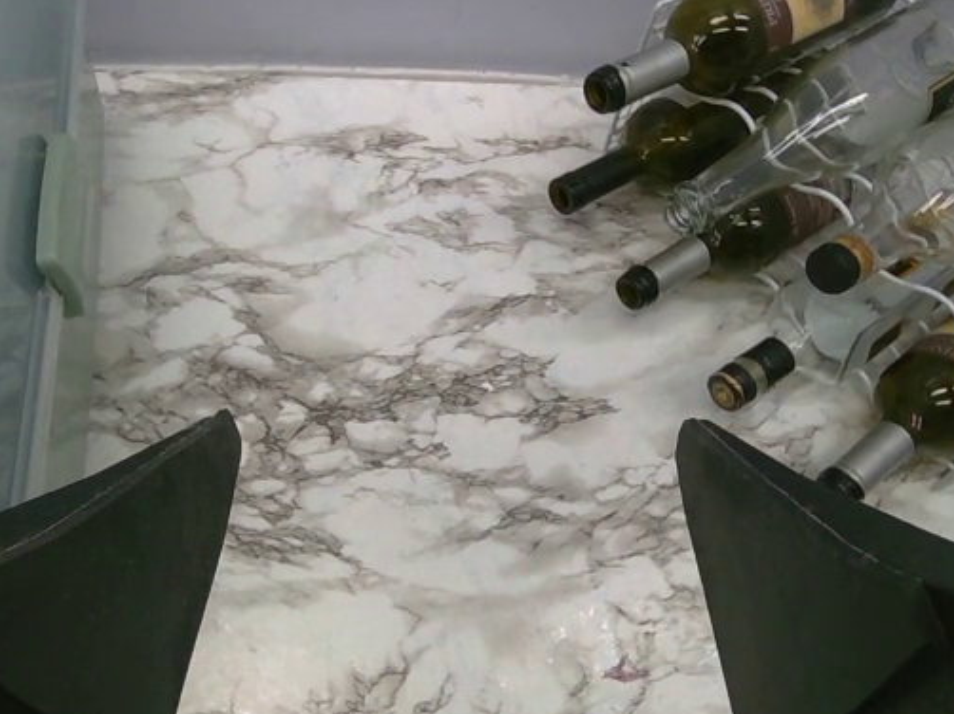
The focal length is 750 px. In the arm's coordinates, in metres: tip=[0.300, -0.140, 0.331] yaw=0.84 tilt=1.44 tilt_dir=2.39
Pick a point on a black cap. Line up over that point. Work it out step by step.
Black cap: at (605, 90)
Where the gripper would land: (384, 677)
Gap right in the picture ≈ 0.108 m
Gap up in the picture ≈ 0.323 m
Picture right, in the arm's axes = (cos(yaw), sin(yaw)) = (cos(0.84), sin(0.84)) = (0.667, 0.745)
Picture up, in the arm's axes = (-sin(yaw), cos(yaw)) = (-0.745, 0.667)
Move = gap right × picture right + gap up × picture up = 0.108 × (0.667, 0.745) + 0.323 × (-0.745, 0.667) = (-0.169, 0.296) m
Target = tip + move = (0.300, -0.140) + (-0.169, 0.296) = (0.131, 0.156) m
Length of the move = √((-0.169)² + 0.296²) = 0.341 m
Lined up before moving (within 0.02 m)? 0.341 ≥ 0.02, so no
